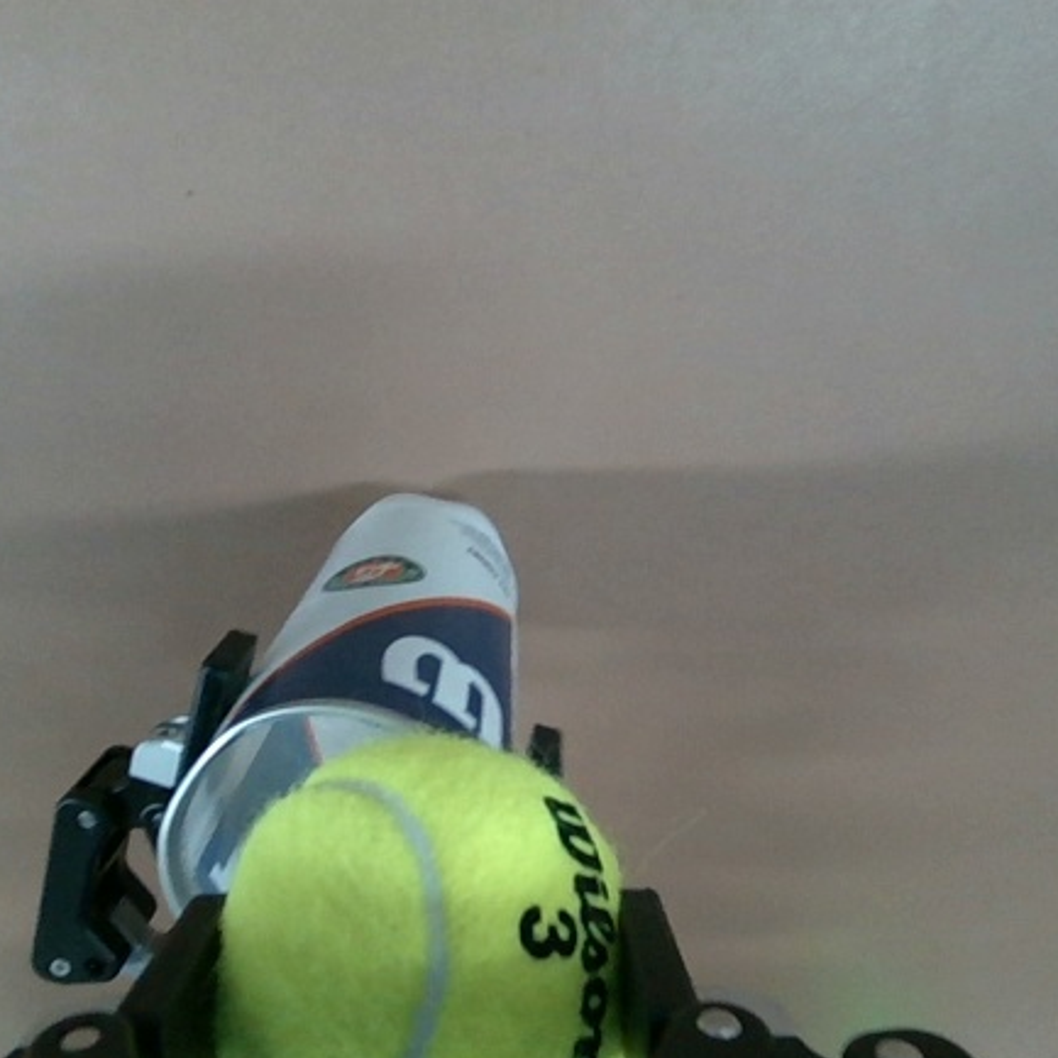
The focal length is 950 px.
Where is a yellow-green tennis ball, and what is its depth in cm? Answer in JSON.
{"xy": [419, 917], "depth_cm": 12.4}
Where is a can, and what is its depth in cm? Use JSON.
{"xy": [397, 643], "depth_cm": 24.2}
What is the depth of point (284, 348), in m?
0.39
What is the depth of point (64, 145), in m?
0.35
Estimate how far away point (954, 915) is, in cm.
49.6
